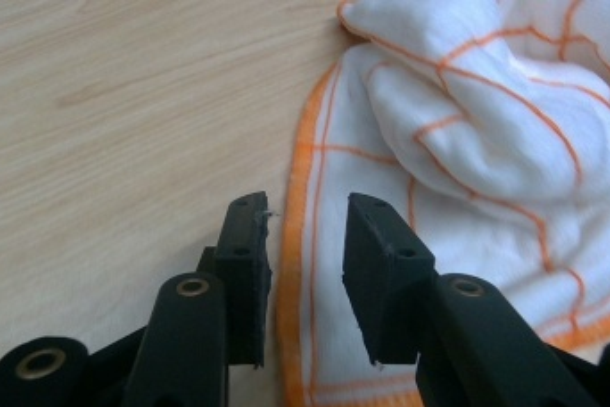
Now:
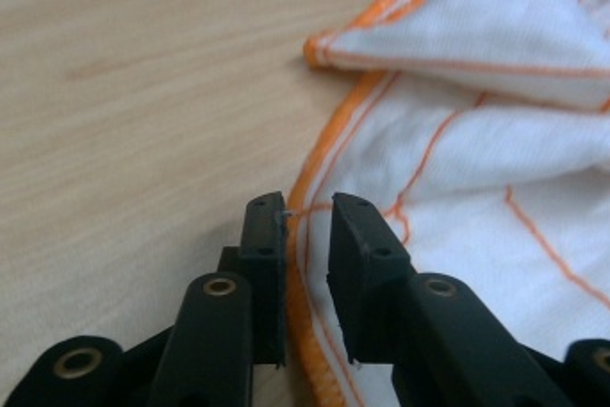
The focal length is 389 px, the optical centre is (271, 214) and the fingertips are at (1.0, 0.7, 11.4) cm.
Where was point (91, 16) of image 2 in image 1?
[79, 47]
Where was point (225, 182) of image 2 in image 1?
[208, 193]
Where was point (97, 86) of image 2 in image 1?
[86, 111]
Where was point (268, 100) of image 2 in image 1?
[247, 114]
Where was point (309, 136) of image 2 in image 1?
[286, 145]
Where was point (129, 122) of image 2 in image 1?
[117, 142]
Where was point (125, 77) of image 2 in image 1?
[112, 101]
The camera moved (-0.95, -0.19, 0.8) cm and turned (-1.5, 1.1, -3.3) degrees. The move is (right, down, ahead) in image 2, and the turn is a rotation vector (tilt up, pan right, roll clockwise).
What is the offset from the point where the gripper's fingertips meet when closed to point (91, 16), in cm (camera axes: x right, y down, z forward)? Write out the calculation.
Same point in image 1: (79, 47)
Lens distortion: small, but the point shifts too little to triangulate reliably
Depth by eye ≈ 16.7 cm
Right of the camera = (x - centre x) * depth / focal length = (91 - 271) * 16.7 / 389 = -7.7 cm
Down from the camera = (y - centre y) * depth / focal length = (16 - 214) * 16.7 / 389 = -8.5 cm
Offset = (right, down, depth) - fingertips = (-7.7, -8.5, 16.7) - (1.0, 0.7, 11.4) = (-8.7, -9.2, 5.3) cm
Is that point where the fingertips would close? no
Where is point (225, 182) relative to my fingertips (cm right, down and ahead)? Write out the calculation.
Same point in image 1: (208, 193)
Lens distortion: small
Corrected for the turn = (208, 193) rotated by (1.5, -1.1, 3.3) degrees = (202, 179)
Parallax in x = 202 - 225 = -23 px
Pixels from centre = 202 - 271 = -69 px
Depth = (focal length * move right - pixels from centre * move ahead) / parallax = (389 * (-0.95) - (-69) * 0.8) / (-23) = (-369.55 - (-55.2)) / (-23) = -314.35 / (-23) = 13.7 cm
Right of the camera = (x - centre x) * depth / focal length = (225 - 271) * 13.7 / 389 = -1.6 cm
Down from the camera = (y - centre y) * depth / focal length = (182 - 214) * 13.7 / 389 = -1.1 cm
Offset = (right, down, depth) - fingertips = (-1.6, -1.1, 13.7) - (1.0, 0.7, 11.4) = (-2.6, -1.8, 2.3) cm
Is that point where the fingertips would close? no
